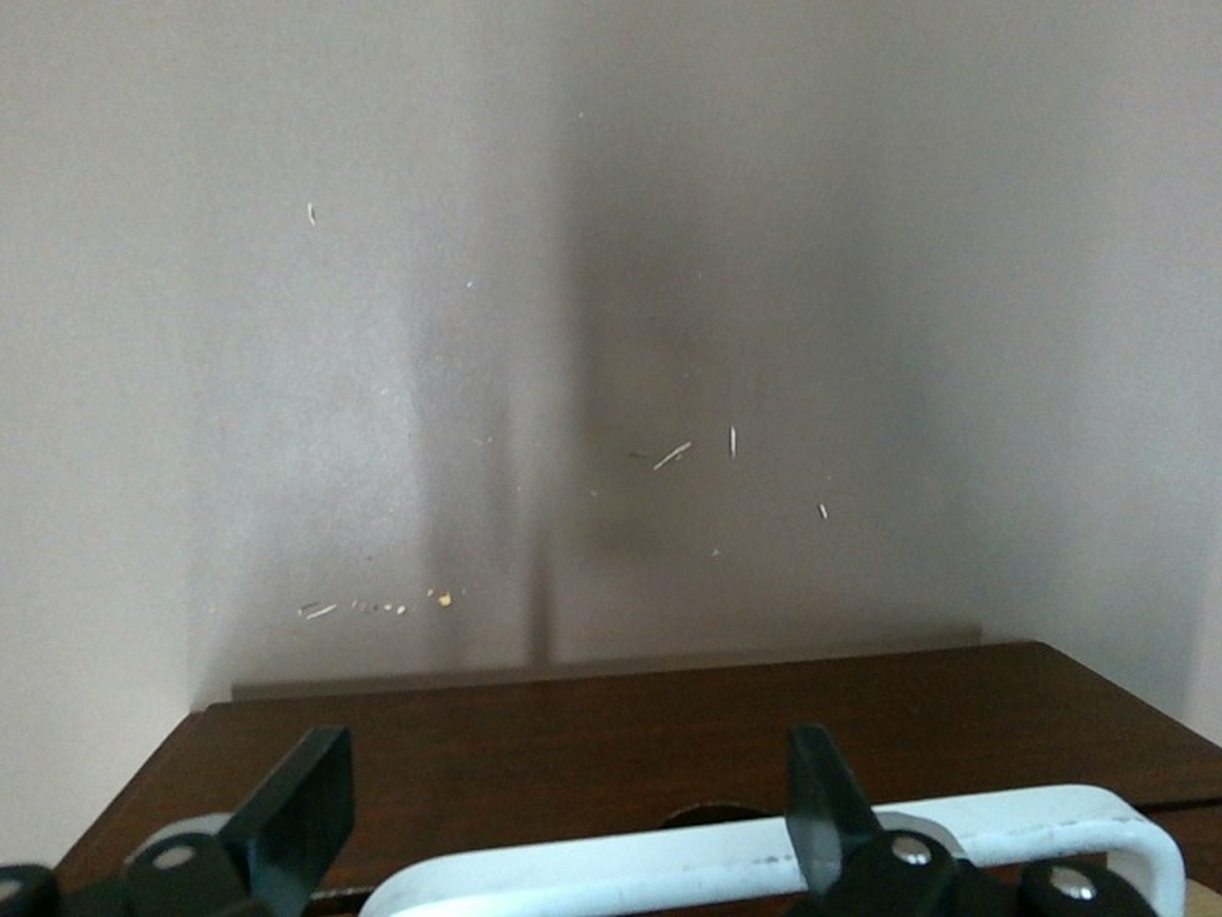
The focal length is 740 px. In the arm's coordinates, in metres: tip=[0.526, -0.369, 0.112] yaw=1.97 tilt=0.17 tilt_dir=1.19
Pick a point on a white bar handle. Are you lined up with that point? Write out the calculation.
White bar handle: at (764, 864)
Spot straight below the gripper: (551, 567)
Offset right in the image: about 0.035 m
Offset up in the image: about -0.008 m
Image right, in the arm's axes = (cos(yaw), sin(yaw)) = (cos(1.97), sin(1.97)) = (-0.389, 0.921)
Image up, in the arm's axes = (-sin(yaw), cos(yaw)) = (-0.921, -0.389)
Move = offset right * image right + offset up * image up = 0.035 * (-0.389, 0.921) + (-0.008) * (-0.921, -0.389) = (-0.006, 0.035) m
Goal = tip + move = (0.526, -0.369) + (-0.006, 0.035) = (0.520, -0.334) m
Length of the move = sqrt((-0.006)^2 + 0.035^2) = 0.036 m
Lined up (within 0.02 m)? 0.036 >= 0.02, so no
